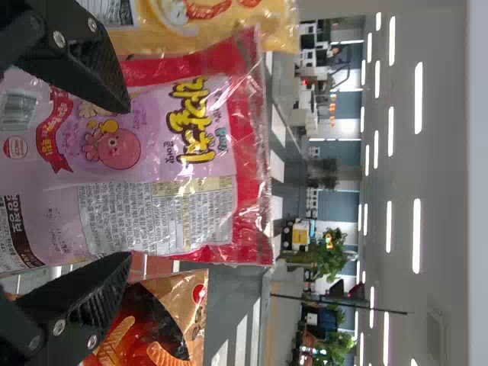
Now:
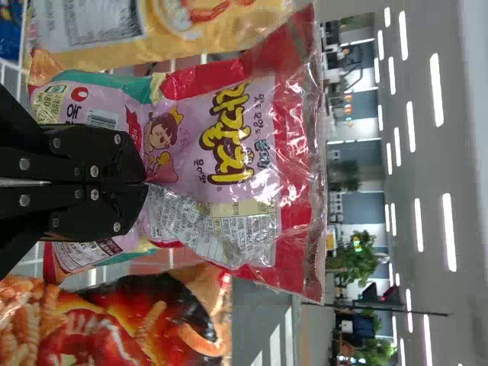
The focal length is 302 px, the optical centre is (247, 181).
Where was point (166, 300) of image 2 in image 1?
[135, 315]
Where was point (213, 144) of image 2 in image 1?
moved
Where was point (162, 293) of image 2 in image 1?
[131, 306]
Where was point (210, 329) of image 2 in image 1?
[182, 347]
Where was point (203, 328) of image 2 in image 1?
[174, 346]
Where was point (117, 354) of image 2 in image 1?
out of view
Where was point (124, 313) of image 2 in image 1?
hidden
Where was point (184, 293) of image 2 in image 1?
[156, 307]
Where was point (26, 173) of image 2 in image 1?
out of view
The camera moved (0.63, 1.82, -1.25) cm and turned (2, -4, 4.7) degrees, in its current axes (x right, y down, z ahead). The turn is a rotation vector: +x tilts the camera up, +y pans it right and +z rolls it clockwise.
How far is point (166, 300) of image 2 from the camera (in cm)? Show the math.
Same point in image 1: (135, 315)
Lens distortion: small
Corrected for the turn = (135, 315) rotated by (-2, 4, -4.7) degrees = (168, 333)
Parallax in y = 333 - 300 = 33 px
Pixels from centre = 333 - 181 = 152 px
Depth = (focal length * move down - pixels from centre * move ahead) / parallax = (302 * 1.82 - 152 * (-1.25)) / 33 = (549.64 - (-190)) / 33 = 739.64 / 33 = 22.4 cm
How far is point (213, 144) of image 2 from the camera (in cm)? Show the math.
Same point in image 1: it moved, so can't triangulate
Depth by eye ≈ 13.9 cm
